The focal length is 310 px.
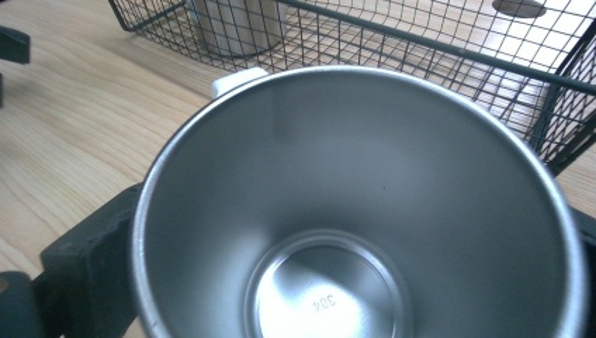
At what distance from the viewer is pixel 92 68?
0.926 feet

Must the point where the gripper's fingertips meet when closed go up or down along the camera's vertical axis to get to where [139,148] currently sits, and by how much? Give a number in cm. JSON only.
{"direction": "up", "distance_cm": 2.3}

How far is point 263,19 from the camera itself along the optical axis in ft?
0.848

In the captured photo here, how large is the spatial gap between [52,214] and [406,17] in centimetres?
34.4

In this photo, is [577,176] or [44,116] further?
[44,116]

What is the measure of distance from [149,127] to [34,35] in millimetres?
231

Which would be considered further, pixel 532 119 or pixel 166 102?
pixel 166 102

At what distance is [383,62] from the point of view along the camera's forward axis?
0.850ft

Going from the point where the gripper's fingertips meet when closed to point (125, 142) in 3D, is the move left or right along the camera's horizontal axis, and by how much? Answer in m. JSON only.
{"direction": "left", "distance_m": 0.132}

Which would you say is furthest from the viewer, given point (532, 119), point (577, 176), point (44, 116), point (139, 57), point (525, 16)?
point (525, 16)

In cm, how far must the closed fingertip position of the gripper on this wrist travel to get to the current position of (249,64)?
19.6

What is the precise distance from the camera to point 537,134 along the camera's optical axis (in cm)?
20.0

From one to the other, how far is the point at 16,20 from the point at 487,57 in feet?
1.584

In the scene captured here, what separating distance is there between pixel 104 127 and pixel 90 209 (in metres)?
0.075

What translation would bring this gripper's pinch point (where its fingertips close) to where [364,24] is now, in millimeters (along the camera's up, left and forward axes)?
(77, -23, 33)

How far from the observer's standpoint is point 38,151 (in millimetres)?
217

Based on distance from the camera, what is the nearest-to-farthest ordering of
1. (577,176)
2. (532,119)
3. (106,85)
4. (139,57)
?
(577,176) → (532,119) → (106,85) → (139,57)

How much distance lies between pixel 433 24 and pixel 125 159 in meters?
0.304

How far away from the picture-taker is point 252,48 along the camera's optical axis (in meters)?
0.271

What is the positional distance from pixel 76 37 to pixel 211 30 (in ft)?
0.571

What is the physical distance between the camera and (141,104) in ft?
0.800

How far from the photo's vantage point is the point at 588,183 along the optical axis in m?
0.178

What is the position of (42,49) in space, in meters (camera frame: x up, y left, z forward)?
(0.122, 0.258, 0.308)

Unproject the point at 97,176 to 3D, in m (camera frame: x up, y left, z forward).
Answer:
(-0.005, 0.131, 0.199)

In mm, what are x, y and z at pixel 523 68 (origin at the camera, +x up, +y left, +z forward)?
(40, -89, 118)

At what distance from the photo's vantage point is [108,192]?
191mm

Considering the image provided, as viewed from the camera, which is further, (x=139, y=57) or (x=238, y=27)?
(x=139, y=57)
